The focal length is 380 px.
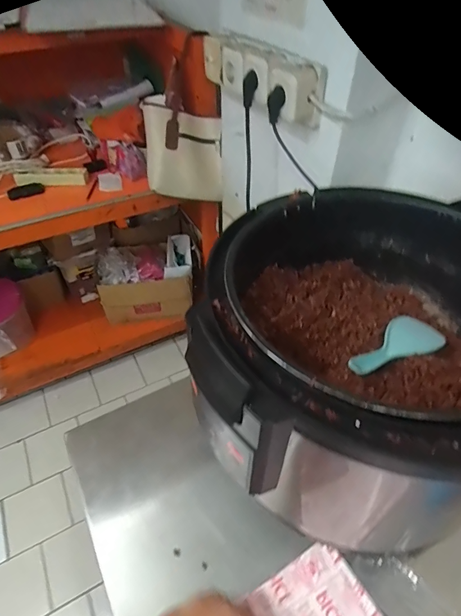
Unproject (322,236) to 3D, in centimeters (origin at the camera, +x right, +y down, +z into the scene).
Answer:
(13.4, -10.4, 55.5)

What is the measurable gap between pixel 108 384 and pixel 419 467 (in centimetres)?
152.2

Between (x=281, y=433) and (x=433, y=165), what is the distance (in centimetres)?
59.8

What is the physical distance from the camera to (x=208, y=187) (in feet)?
3.478

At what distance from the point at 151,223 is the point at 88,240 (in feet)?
0.810

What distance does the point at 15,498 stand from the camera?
122.2cm

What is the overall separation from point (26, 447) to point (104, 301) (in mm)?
581

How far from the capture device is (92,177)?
1070 mm

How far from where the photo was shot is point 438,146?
651 mm

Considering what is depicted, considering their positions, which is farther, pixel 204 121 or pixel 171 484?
pixel 204 121

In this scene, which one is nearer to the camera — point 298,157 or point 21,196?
point 298,157

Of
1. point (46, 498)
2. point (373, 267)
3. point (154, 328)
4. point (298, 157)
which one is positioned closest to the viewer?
point (373, 267)

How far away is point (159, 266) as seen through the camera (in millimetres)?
1411

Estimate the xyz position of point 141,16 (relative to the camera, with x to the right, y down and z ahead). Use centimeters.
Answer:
(-24.7, -81.1, 106.3)

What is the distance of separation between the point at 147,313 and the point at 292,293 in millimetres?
1092

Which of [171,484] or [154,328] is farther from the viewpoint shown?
[154,328]

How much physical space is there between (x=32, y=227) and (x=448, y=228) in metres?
0.966

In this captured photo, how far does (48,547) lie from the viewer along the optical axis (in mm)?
1157

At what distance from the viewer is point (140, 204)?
106.8 cm

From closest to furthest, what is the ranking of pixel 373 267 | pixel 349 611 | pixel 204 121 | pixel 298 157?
pixel 349 611 < pixel 373 267 < pixel 298 157 < pixel 204 121

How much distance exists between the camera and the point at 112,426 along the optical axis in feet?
2.050

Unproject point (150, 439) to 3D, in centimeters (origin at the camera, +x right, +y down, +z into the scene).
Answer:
(-13.1, 21.5, 62.4)

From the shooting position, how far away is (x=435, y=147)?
65.1cm
